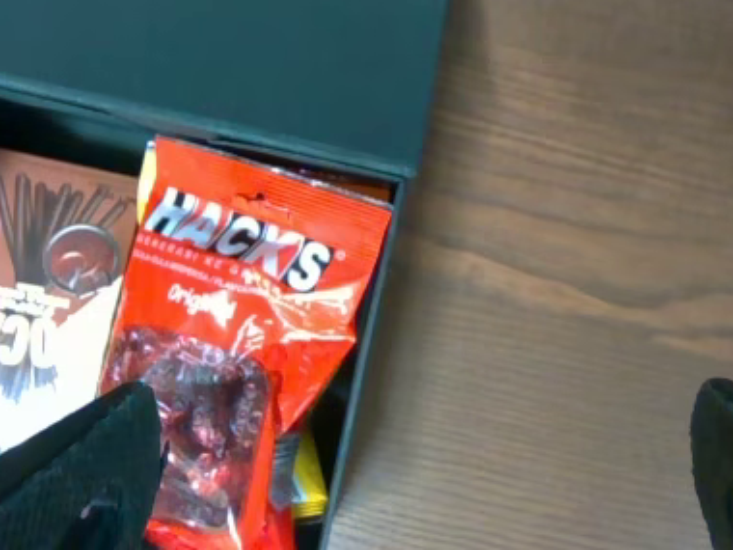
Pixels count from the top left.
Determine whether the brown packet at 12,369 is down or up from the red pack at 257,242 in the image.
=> Down.
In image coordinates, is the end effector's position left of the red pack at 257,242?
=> No.
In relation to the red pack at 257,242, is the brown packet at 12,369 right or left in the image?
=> Left.
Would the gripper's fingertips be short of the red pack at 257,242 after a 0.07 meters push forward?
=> Yes.
